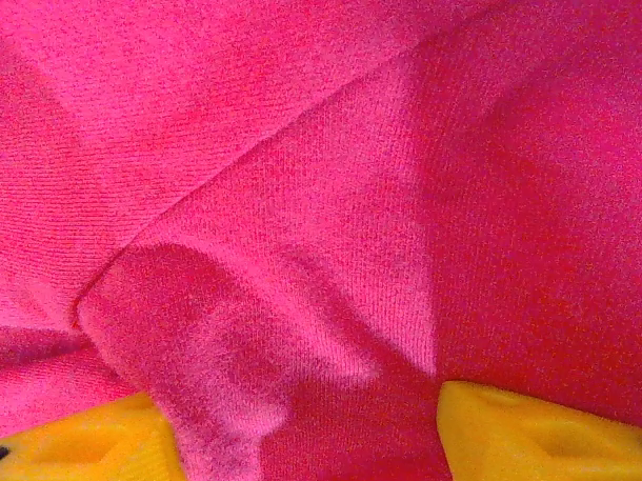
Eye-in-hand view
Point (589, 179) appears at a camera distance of 7 centimeters.
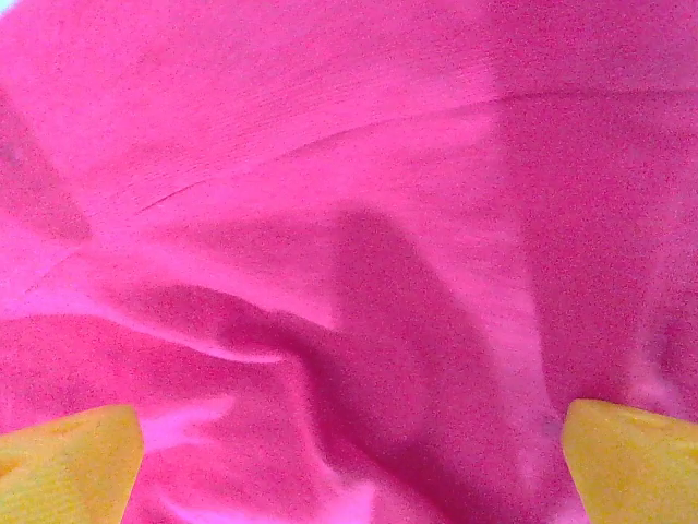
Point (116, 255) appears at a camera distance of 11 centimeters.
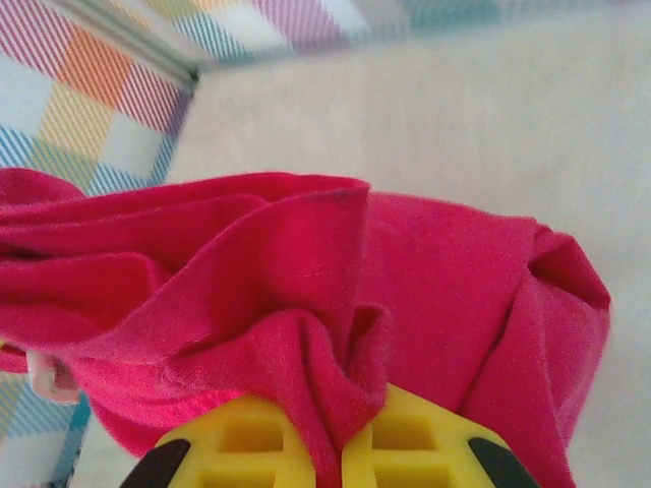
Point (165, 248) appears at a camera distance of 10 centimeters.
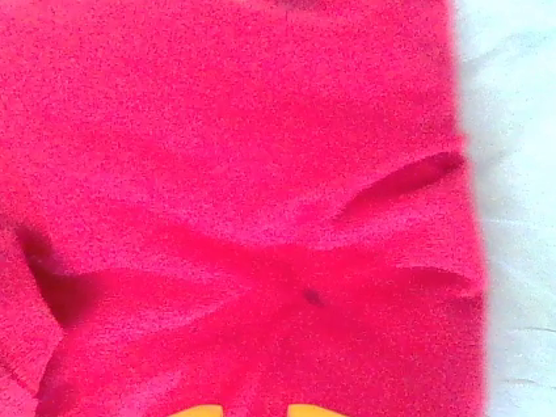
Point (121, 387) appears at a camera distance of 17 centimeters.
